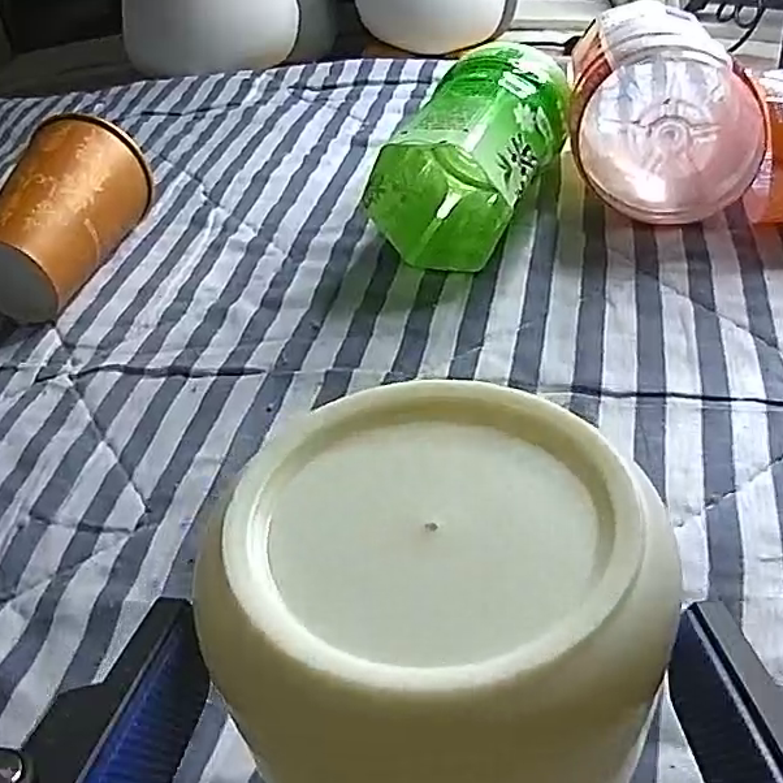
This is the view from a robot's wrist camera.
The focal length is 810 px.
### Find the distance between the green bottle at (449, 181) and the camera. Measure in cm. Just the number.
30.2

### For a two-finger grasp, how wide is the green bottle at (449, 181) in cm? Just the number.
5.5

